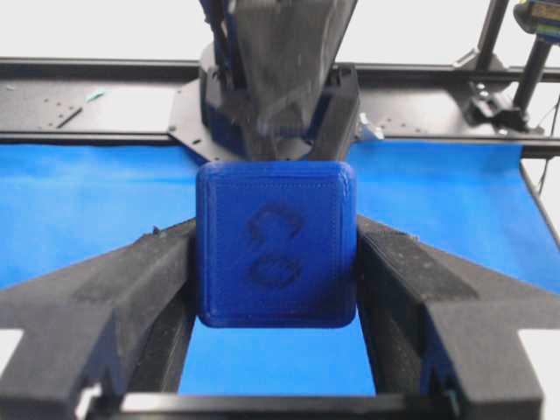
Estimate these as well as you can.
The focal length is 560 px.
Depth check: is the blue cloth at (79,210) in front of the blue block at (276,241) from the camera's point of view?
No.
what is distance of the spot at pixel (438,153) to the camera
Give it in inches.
25.2 in or so.
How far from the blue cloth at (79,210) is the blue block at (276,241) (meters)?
The distance is about 0.488 m.
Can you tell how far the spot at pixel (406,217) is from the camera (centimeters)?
The camera is 59.3 cm from the spot at pixel (406,217).
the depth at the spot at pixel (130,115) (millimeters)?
It's roughly 708 mm from the lens.
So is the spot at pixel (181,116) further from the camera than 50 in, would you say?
No.
